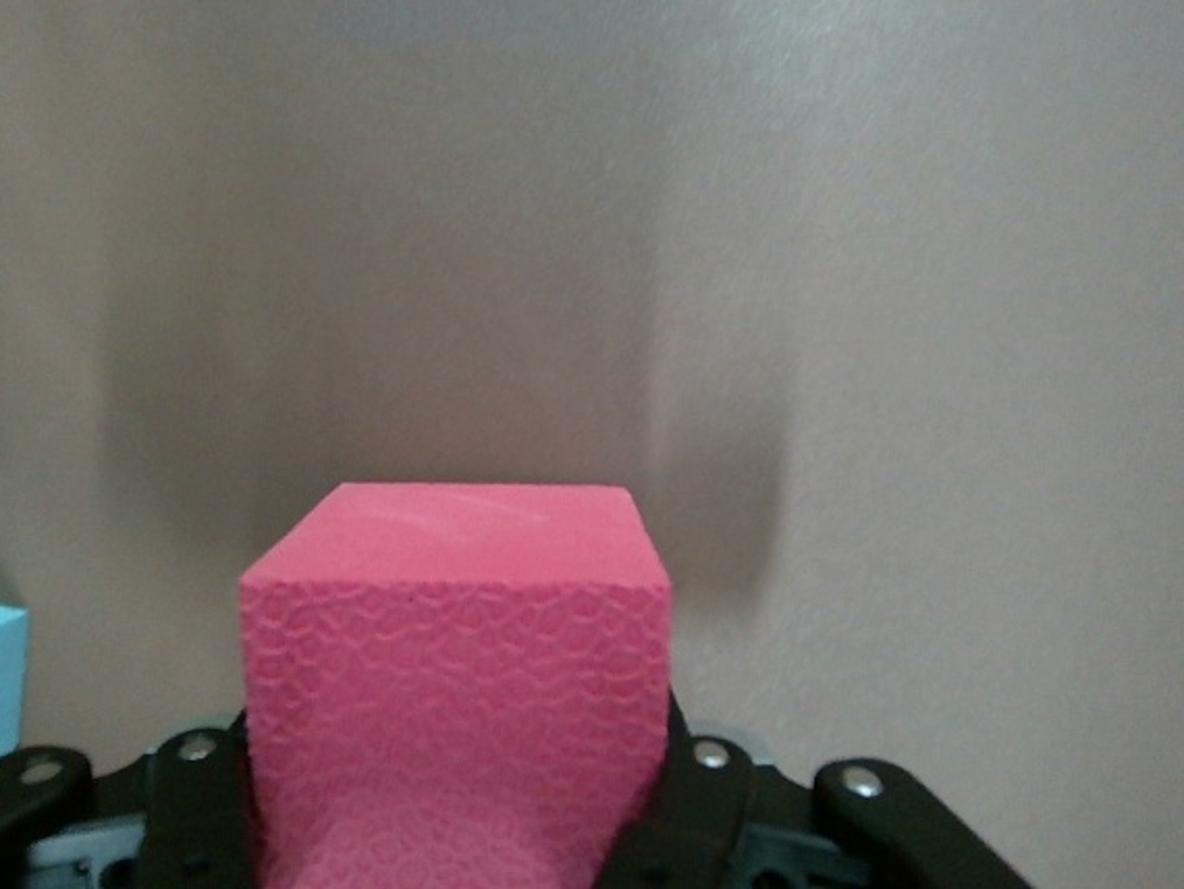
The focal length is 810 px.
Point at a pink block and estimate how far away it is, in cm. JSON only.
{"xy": [458, 644], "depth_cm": 10.1}
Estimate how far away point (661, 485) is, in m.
0.166
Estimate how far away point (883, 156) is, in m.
0.157
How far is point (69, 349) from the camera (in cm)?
17.7
